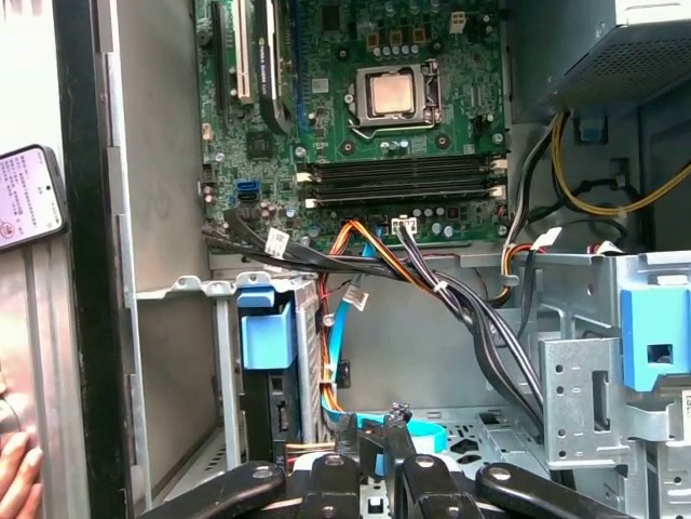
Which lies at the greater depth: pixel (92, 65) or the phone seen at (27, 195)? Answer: phone seen at (27, 195)
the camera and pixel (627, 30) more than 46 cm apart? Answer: no
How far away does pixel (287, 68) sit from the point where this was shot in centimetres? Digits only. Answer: 29.4
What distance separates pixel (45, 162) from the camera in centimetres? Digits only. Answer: 36.2
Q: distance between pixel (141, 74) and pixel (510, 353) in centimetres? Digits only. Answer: 28.9
